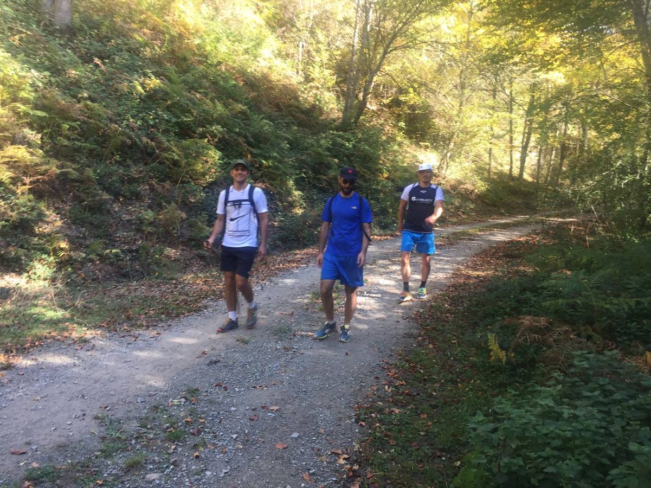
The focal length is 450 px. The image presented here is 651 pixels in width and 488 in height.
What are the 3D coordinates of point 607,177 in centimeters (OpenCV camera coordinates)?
(564, -133, 893)

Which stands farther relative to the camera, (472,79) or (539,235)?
(472,79)

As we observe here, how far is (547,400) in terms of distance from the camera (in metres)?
3.09

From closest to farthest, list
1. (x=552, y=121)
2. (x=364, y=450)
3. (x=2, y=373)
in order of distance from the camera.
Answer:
(x=364, y=450) < (x=2, y=373) < (x=552, y=121)

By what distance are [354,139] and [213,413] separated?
15.2 meters

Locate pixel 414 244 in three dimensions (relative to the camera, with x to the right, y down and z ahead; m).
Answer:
(1.53, 0.01, 7.61)

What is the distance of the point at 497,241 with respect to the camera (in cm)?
1438

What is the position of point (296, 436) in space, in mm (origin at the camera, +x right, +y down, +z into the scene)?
(-257, 1687, 3918)

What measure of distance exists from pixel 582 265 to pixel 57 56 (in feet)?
41.4

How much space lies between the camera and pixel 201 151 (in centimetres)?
1158

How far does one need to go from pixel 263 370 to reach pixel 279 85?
49.3 feet

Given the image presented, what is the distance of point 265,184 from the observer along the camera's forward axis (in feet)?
43.9

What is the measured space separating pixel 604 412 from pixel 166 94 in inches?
490

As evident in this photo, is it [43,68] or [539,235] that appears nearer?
[43,68]

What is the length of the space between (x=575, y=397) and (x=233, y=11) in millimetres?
19667

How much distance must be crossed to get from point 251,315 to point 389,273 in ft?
13.1

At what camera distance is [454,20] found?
22.2m

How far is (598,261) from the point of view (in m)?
7.27

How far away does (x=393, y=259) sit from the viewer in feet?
35.6

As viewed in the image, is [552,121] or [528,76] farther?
[528,76]

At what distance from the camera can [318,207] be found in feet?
47.5

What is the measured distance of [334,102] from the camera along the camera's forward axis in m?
20.2

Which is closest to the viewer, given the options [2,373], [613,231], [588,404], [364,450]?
[588,404]
